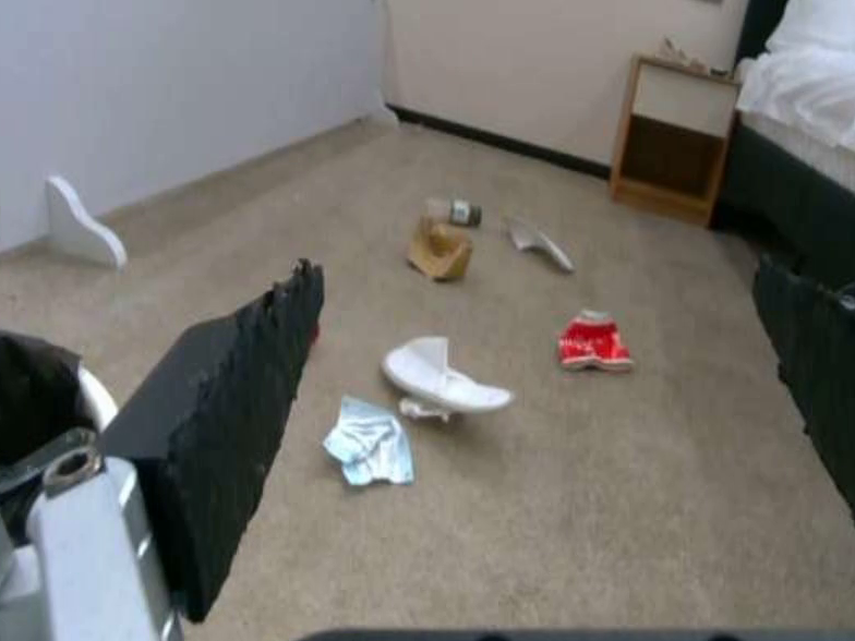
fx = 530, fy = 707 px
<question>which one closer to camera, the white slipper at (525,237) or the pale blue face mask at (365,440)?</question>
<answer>It's the pale blue face mask.</answer>
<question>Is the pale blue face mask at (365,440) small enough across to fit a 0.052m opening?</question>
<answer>no</answer>
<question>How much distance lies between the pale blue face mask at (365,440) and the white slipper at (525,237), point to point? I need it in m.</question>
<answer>Close to 0.869m.</answer>
